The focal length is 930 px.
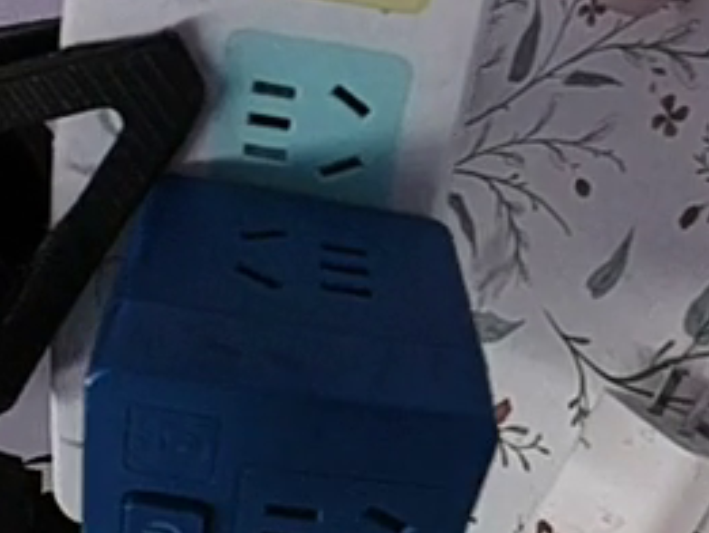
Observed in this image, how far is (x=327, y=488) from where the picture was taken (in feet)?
0.44

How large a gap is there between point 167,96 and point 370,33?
0.125 feet

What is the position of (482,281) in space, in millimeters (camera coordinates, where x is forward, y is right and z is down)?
(349, 48, 6)

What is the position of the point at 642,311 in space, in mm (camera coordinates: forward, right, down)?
(281, 90, 15)

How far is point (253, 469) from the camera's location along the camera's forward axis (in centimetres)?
13.1

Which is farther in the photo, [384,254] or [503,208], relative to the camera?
[503,208]

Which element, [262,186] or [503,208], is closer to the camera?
[262,186]

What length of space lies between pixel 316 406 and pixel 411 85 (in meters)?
0.07

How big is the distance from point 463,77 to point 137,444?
0.280 ft

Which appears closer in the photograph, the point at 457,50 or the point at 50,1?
the point at 457,50

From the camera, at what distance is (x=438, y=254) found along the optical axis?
0.16 meters

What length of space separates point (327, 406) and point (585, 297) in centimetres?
19.4

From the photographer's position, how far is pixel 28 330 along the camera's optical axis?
0.17 metres

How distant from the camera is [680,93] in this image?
0.924ft

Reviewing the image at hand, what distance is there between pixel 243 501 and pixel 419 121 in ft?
0.25

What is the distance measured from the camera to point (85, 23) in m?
0.16

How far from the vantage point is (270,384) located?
4.97 inches

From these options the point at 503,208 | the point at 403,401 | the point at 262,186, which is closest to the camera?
the point at 403,401

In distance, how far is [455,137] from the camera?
0.558 feet

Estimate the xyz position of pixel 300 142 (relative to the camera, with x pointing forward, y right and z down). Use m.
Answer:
(0.171, -0.010, -0.023)

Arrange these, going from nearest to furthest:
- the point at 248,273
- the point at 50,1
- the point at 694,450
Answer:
the point at 248,273, the point at 694,450, the point at 50,1

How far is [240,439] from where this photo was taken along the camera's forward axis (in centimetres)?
12.9

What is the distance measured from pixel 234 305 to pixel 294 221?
0.095ft
